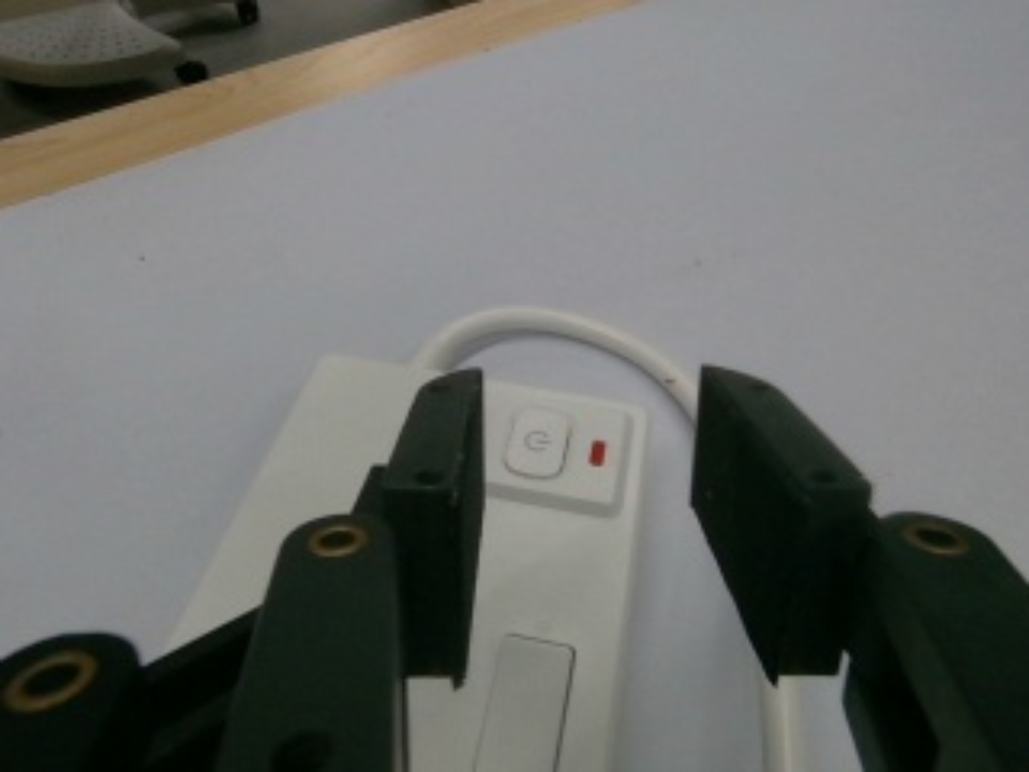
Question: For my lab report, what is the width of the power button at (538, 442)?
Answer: 0.5 inches

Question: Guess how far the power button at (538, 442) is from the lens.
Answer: 6.3 inches

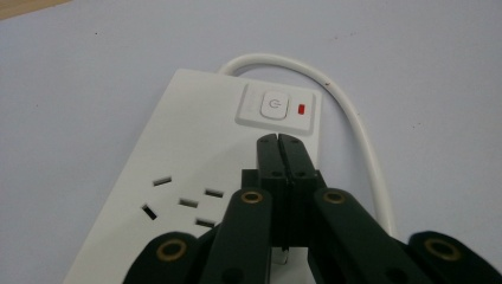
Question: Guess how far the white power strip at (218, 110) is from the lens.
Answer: 5.2 inches

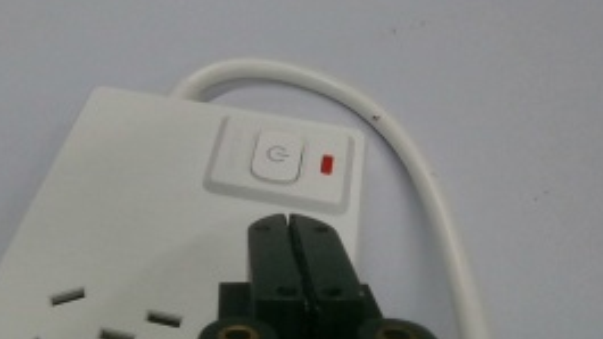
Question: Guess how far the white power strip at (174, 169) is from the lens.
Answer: 5.4 inches

